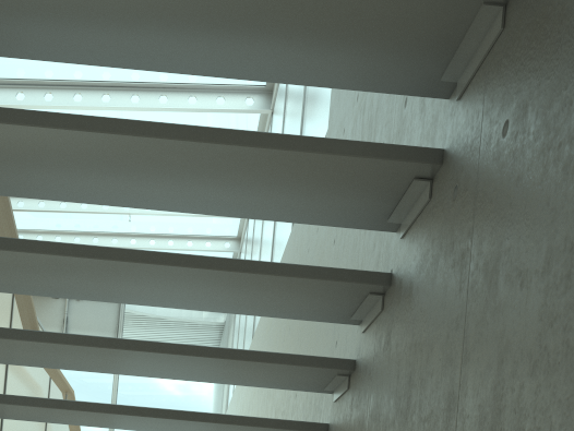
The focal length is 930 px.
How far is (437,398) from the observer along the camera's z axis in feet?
6.98

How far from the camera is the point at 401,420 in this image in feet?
8.02

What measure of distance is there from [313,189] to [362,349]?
0.74m

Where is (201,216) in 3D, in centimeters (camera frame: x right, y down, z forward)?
(-121, 1, 1388)

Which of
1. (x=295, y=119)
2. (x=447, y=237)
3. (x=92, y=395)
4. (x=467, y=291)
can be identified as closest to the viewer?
(x=467, y=291)

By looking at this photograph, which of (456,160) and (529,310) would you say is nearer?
(529,310)

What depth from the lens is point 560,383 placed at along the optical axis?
1.45 metres

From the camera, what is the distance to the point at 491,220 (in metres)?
1.96

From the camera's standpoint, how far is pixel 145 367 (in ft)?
11.3

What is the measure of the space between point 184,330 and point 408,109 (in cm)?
1408

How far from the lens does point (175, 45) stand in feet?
7.65

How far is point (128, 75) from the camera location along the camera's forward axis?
1037 centimetres

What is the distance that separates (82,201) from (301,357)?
93 centimetres

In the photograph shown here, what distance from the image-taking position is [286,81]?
8.07 feet

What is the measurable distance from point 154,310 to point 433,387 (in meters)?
14.9

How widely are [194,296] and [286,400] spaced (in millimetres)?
2452

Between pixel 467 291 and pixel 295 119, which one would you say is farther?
pixel 295 119

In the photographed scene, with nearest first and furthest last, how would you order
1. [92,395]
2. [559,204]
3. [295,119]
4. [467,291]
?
[559,204] < [467,291] < [295,119] < [92,395]

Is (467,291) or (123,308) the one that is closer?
(467,291)

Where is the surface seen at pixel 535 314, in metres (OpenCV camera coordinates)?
(0.41, 0.16, 1.62)

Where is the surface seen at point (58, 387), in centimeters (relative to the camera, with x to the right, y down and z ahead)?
(-152, 108, 612)

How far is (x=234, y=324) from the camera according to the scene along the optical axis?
49.6ft

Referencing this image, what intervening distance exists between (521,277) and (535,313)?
117 millimetres
